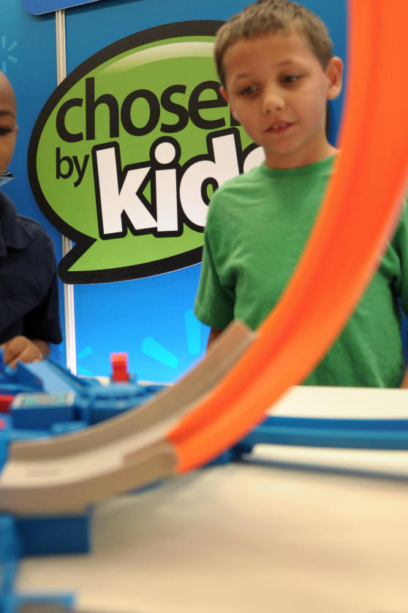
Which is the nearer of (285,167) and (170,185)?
(285,167)

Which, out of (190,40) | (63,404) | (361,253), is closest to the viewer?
(361,253)

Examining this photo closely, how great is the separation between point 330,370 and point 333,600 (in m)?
0.58

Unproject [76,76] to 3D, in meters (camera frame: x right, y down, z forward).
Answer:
(-0.38, -0.68, 1.75)

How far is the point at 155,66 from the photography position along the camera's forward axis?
1.66m

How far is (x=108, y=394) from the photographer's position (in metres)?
0.40

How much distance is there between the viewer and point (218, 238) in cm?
95

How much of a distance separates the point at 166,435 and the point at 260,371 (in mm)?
56

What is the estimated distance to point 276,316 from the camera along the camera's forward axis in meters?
0.29

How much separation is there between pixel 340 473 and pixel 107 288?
1.42 meters

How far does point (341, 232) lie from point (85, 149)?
5.21 ft

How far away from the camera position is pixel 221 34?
2.78 feet

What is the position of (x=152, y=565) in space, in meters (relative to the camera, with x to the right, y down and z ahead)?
(-0.02, 0.11, 0.28)

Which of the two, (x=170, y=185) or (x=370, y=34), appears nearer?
(x=370, y=34)

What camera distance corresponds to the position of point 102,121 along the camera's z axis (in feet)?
5.66

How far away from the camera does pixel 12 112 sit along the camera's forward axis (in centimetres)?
84

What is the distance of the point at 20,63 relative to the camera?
72.1 inches

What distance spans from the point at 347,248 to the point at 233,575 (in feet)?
0.46

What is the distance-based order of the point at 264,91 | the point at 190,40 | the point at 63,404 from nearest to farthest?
the point at 63,404, the point at 264,91, the point at 190,40

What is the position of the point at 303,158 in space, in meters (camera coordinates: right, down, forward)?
(0.15, -0.22, 0.91)

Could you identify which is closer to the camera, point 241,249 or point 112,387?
point 112,387

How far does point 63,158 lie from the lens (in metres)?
1.78
